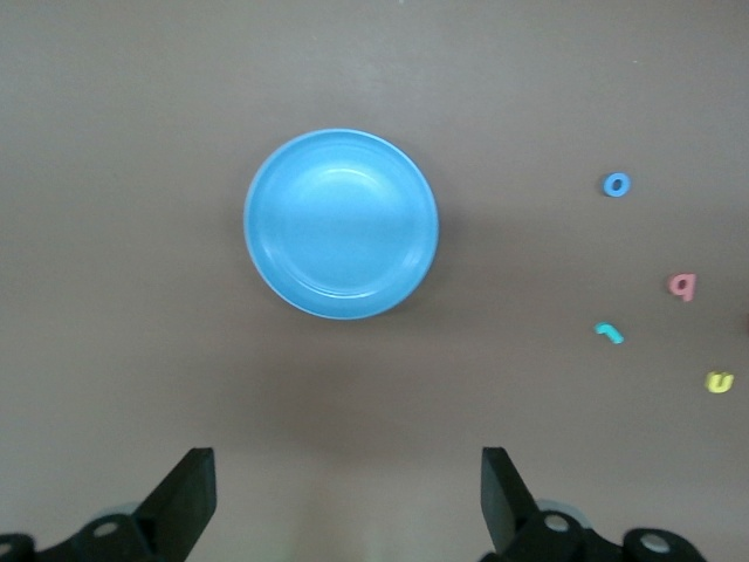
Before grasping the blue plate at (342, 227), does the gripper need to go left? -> yes
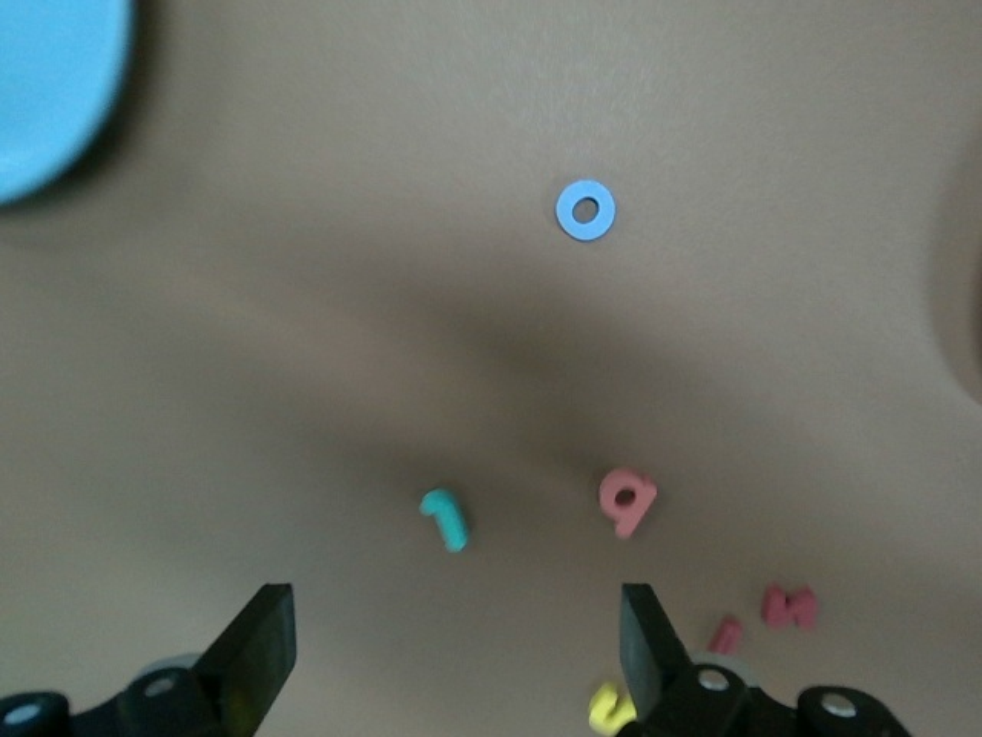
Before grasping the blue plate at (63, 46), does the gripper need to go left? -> yes
